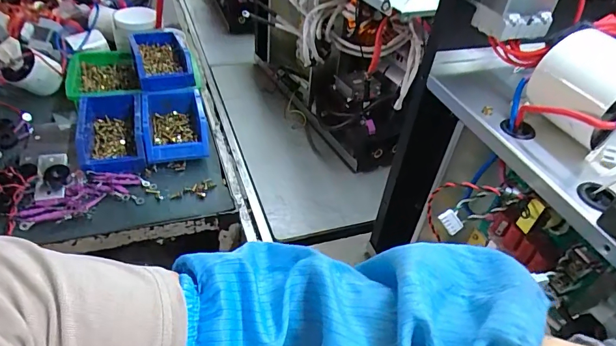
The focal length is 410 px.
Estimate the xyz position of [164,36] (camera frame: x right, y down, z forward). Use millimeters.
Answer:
(-309, -293, 875)

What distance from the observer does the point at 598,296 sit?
38.3 centimetres

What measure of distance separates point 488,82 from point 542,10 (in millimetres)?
108

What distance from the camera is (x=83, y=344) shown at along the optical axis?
0.201 metres

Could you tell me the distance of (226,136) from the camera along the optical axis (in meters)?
0.863

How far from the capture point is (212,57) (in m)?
1.150

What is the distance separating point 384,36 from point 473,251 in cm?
58.2

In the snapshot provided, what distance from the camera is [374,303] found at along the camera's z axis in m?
0.244

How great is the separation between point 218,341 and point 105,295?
6.5 centimetres

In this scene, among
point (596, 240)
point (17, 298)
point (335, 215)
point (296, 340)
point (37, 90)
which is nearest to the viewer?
point (17, 298)

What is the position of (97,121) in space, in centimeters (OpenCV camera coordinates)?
(-39.2, -9.6, 75.8)

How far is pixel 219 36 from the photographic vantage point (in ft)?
4.014

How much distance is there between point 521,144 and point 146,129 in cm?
59.7

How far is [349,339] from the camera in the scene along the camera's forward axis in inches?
8.95

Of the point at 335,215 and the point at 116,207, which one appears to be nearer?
the point at 116,207

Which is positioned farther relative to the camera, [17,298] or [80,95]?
[80,95]

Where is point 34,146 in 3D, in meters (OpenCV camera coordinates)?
(-0.465, -0.045, 0.693)

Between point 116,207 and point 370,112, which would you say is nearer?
point 116,207

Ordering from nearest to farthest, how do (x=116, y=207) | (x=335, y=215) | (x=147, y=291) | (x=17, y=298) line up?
(x=17, y=298), (x=147, y=291), (x=116, y=207), (x=335, y=215)

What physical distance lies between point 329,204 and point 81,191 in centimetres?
41.9

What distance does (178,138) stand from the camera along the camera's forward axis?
76.7 centimetres

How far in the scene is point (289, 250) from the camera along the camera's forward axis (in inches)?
10.99

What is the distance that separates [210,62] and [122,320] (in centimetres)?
101.9
